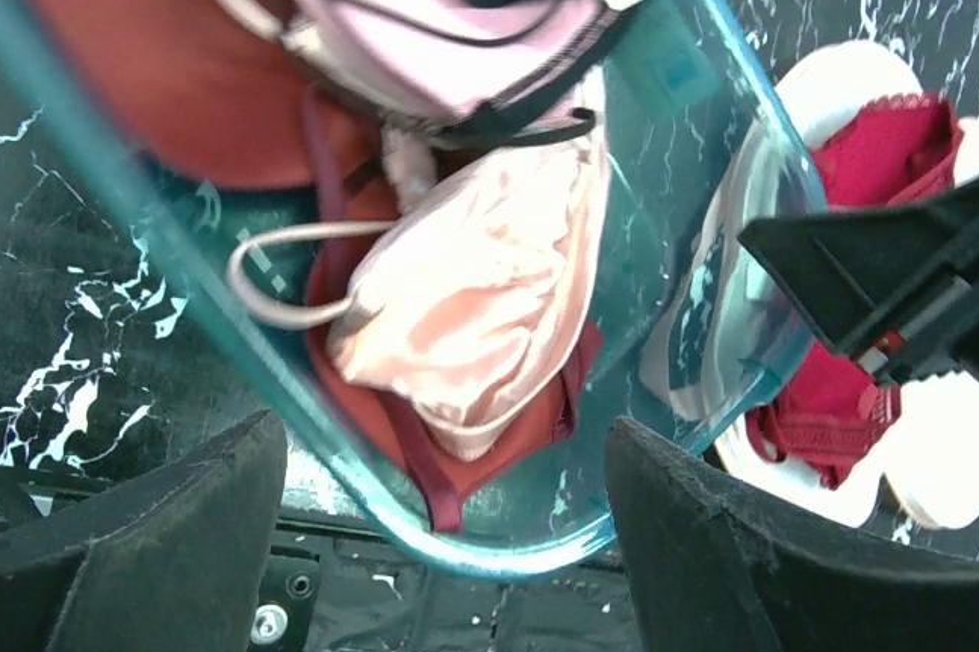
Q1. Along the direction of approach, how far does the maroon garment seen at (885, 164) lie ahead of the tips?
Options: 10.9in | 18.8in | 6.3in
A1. 10.9in

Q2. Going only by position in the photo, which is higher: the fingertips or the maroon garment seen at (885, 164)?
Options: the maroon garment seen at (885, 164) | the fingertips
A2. the maroon garment seen at (885, 164)

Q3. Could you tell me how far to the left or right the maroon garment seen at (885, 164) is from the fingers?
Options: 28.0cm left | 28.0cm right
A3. 28.0cm right

